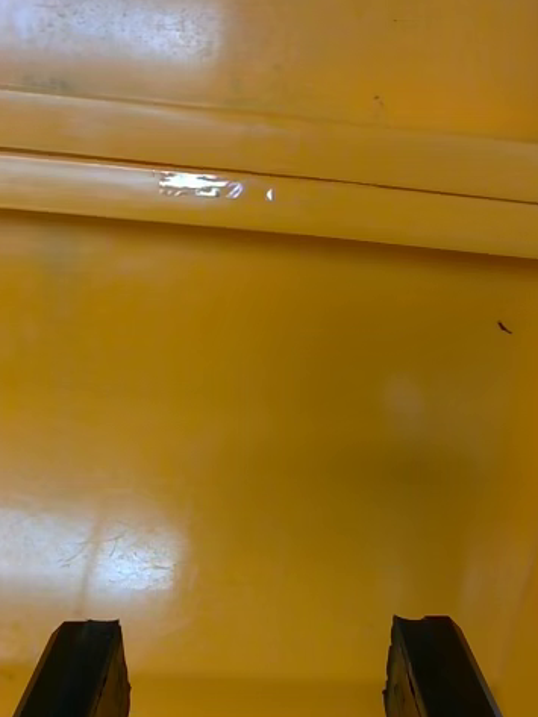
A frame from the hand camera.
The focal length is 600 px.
Prompt: please estimate depth for the yellow bin near 278,387
A: 0.250 metres
B: 0.524 metres
Response: A

Prompt: How much farther than the spot at pixel 422,203 is the spot at pixel 170,381 from the camera?
A: 0.160 metres
B: 0.314 metres
C: 0.081 metres
Response: C

Prompt: So how far is the yellow bin near 278,387 from the spot at pixel 314,222?
A: 0.138 metres
B: 0.098 metres
Response: B

Prompt: Quick one: depth of the spot at pixel 431,573?
A: 0.497 metres
B: 0.163 metres
C: 0.285 metres
Response: C

Prompt: How do the spot at pixel 243,99 and the spot at pixel 193,435 compare, which is closer to the camera?
A: the spot at pixel 243,99
B: the spot at pixel 193,435
Response: A

